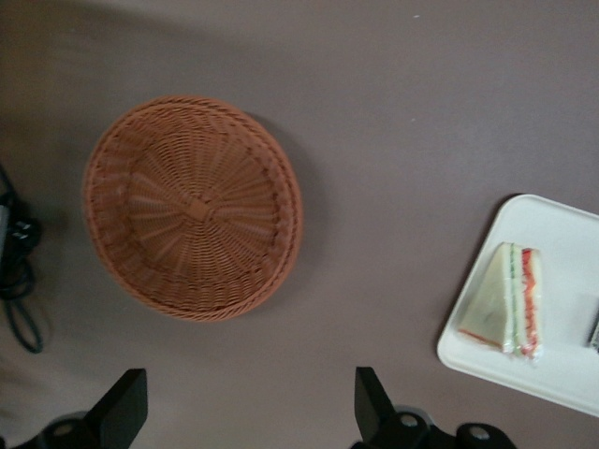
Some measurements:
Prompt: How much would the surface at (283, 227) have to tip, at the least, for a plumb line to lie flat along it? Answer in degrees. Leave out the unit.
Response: 30

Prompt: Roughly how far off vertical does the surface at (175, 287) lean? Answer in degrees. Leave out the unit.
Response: 37

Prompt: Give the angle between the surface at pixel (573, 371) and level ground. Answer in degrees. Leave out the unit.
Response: 0

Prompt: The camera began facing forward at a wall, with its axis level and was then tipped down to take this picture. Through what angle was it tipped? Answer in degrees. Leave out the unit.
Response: 76

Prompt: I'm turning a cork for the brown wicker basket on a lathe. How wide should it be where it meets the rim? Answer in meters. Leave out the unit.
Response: 0.274

